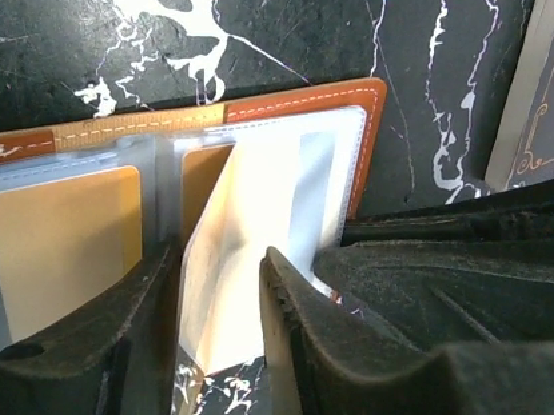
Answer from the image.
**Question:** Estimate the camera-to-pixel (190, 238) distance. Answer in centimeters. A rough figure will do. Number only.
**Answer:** 15

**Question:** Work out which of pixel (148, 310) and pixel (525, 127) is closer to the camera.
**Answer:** pixel (148, 310)

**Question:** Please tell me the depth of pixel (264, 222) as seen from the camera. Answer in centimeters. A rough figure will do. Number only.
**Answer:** 16

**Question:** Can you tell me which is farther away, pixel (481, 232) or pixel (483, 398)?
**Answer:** pixel (481, 232)

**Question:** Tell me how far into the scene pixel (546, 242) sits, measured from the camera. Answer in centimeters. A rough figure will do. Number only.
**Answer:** 14

